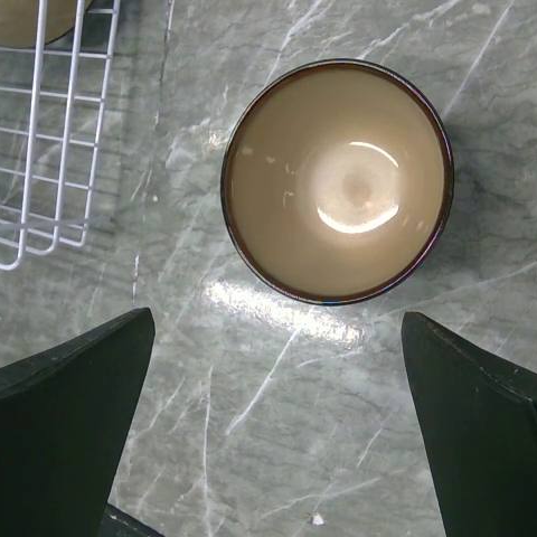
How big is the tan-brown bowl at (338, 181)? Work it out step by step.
Physical size ≈ 11.1 cm
Edge pixels: (250, 268), (423, 95)
Size in the image = √((423 − 250)² + (268 − 95)²) = 245 px
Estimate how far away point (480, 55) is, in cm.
22.6
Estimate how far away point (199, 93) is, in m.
0.294
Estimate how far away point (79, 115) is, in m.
0.339
